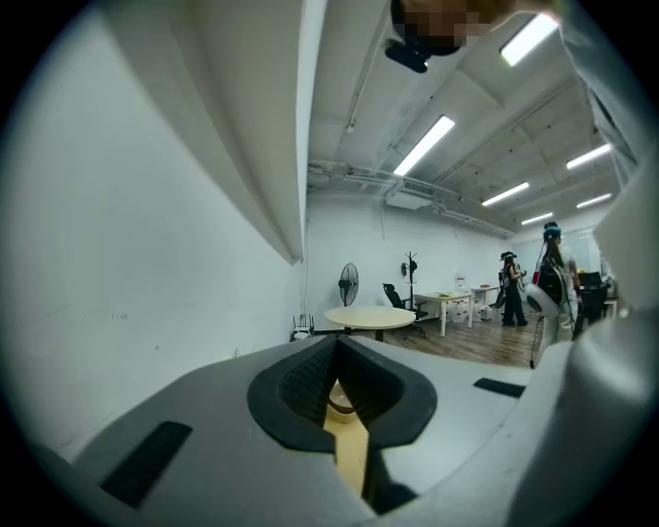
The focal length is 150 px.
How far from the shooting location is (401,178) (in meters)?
2.672

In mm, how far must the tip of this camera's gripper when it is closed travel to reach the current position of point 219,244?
324

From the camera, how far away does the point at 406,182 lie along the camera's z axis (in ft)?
8.777

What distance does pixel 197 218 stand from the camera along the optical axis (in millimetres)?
209

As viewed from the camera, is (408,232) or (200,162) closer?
(200,162)

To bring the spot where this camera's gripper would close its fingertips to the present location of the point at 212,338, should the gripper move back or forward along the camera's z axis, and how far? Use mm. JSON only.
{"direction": "forward", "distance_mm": 139}

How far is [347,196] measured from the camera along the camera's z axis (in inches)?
132.07

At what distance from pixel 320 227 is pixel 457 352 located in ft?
10.665

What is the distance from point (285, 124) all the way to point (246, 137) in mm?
107

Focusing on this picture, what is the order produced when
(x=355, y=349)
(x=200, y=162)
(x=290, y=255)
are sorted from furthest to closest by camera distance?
(x=290, y=255) > (x=200, y=162) > (x=355, y=349)

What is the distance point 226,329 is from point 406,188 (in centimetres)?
340.0

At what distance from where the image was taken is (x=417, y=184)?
273.9 cm

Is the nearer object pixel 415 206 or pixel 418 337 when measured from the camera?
pixel 418 337

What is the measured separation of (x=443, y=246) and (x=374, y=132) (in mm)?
3277

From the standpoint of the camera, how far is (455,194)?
9.160ft

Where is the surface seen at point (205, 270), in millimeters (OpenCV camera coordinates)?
(-231, 14, 243)

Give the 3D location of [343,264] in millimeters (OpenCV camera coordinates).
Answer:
(269, 27, 3147)

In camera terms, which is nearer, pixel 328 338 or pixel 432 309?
pixel 328 338

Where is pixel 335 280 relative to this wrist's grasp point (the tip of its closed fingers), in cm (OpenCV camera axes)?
(9.1, 30.3, 297.1)

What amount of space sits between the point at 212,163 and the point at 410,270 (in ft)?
11.909

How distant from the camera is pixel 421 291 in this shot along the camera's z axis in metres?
3.299

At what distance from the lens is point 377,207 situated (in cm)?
342.1

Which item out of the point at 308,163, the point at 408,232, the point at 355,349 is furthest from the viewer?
the point at 408,232

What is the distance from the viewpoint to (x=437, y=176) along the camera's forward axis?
2.793 metres

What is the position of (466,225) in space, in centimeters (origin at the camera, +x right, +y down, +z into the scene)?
(419.9, -113.3, 380.4)

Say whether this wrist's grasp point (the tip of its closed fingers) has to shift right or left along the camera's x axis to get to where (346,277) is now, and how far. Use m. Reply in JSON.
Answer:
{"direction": "right", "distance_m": 0.297}

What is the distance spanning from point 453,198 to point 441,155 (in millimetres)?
1423
